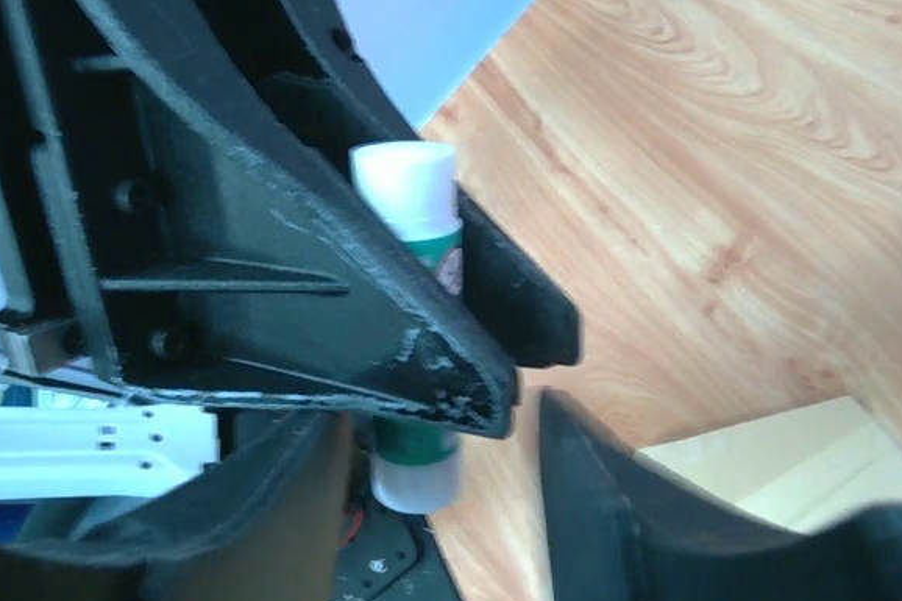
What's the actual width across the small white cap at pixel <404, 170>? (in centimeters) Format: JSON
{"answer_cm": 1.7}
